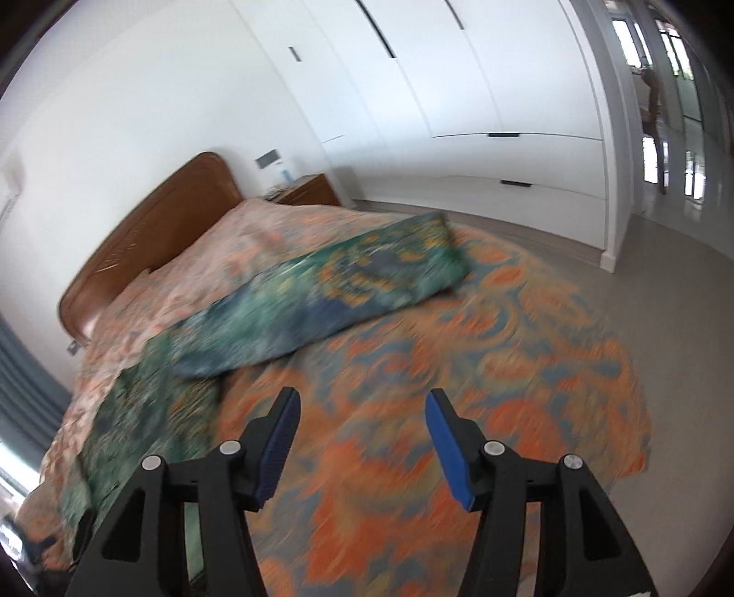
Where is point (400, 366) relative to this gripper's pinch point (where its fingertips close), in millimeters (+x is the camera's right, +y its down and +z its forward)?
(27, 2, 91)

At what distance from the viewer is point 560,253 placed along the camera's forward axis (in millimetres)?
1050

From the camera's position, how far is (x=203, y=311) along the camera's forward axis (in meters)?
0.501

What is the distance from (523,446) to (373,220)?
0.380 meters

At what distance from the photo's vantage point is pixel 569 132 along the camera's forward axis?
2.101ft

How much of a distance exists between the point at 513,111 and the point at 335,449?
1.244 metres

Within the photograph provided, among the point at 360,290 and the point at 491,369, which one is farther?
the point at 360,290

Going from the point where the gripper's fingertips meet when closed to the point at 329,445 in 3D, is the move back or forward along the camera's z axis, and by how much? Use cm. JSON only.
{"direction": "forward", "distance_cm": 6.3}

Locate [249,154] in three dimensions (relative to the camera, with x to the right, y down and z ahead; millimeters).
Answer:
(-971, -1374, 1926)

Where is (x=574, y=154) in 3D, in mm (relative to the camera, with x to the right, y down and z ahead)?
(786, -608, 693)

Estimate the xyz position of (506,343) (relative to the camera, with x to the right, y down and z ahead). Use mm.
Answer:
(107, 19, 191)

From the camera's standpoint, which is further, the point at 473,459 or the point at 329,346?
the point at 329,346

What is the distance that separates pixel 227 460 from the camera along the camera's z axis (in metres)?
0.064

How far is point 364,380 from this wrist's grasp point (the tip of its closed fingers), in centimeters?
9.9

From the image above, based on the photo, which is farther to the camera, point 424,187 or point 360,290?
point 424,187

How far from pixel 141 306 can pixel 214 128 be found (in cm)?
153.9

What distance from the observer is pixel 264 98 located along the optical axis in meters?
1.747

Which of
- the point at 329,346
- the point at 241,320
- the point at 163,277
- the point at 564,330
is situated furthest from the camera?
the point at 163,277

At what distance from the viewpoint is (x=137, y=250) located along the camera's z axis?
5.386 ft

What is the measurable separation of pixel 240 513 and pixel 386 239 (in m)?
0.315

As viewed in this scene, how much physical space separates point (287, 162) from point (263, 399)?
95.06 inches

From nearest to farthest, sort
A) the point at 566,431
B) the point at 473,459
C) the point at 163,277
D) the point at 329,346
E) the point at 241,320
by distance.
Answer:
the point at 473,459, the point at 566,431, the point at 329,346, the point at 241,320, the point at 163,277

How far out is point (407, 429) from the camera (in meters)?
0.176

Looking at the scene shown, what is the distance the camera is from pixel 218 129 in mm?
1691

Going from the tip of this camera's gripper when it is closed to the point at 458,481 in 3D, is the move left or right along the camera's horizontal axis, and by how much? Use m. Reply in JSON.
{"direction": "right", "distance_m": 0.026}

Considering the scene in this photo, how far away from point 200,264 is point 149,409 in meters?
0.912

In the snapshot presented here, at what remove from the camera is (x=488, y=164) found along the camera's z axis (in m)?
1.088
